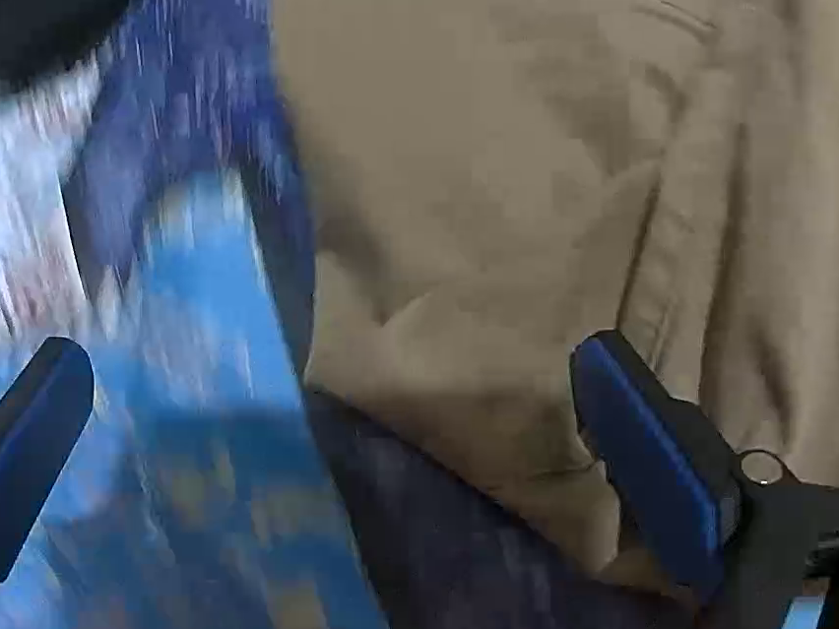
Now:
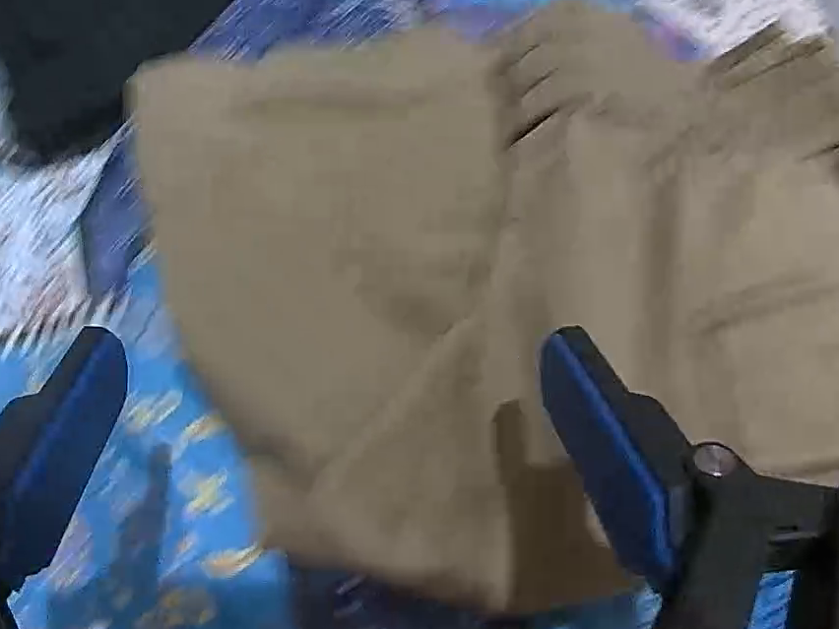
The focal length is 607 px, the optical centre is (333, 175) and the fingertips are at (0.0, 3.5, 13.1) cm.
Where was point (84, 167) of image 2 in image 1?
[67, 95]
